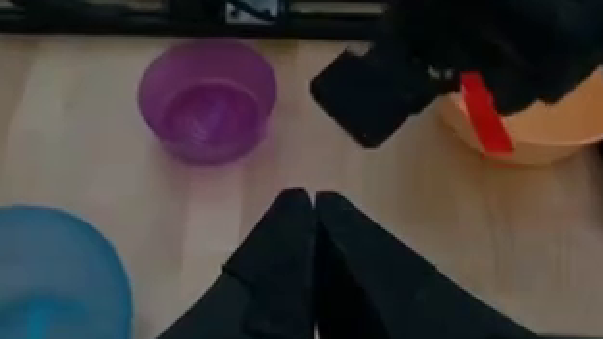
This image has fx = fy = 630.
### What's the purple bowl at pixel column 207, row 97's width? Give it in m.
0.119

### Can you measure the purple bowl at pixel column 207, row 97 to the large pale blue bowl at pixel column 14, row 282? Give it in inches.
9.0

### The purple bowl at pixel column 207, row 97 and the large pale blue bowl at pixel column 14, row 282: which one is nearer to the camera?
large pale blue bowl

